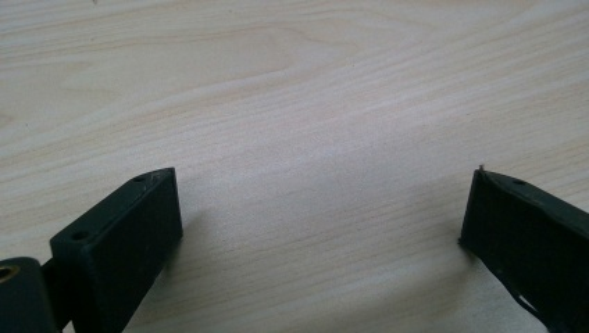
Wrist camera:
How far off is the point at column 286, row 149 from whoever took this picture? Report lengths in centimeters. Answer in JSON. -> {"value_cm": 11.5}
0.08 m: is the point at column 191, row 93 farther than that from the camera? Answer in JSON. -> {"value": true}
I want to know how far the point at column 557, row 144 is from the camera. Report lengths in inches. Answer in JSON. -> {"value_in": 4.5}
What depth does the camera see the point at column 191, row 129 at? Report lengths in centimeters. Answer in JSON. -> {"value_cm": 11.9}
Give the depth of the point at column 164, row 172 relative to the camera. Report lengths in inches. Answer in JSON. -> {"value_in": 3.2}
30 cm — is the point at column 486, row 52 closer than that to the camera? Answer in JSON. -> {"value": true}
